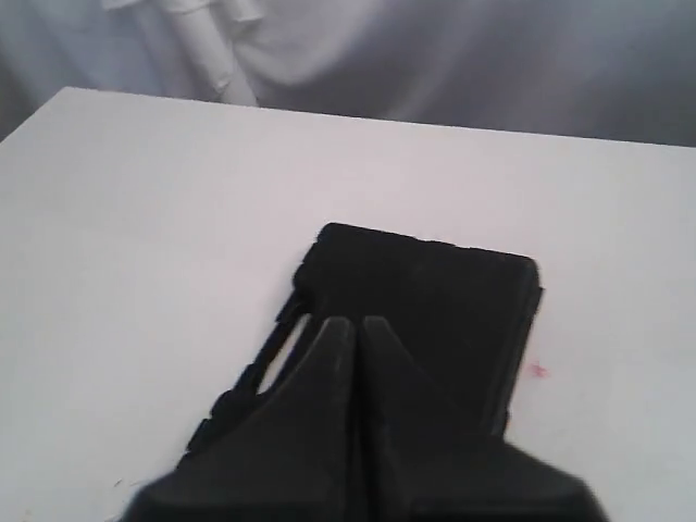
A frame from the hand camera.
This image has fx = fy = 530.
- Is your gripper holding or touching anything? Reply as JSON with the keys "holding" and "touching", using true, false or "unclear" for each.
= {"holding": false, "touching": "unclear"}
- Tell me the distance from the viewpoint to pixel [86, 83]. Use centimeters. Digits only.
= 108.5
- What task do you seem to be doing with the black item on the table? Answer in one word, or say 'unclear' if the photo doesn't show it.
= Unclear
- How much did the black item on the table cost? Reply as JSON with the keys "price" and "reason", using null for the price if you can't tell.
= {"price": null, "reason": "The photo doesn't show what it cost."}
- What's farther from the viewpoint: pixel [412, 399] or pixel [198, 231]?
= pixel [198, 231]
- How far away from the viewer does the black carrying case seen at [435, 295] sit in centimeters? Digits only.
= 44.8
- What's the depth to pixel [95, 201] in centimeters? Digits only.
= 74.3
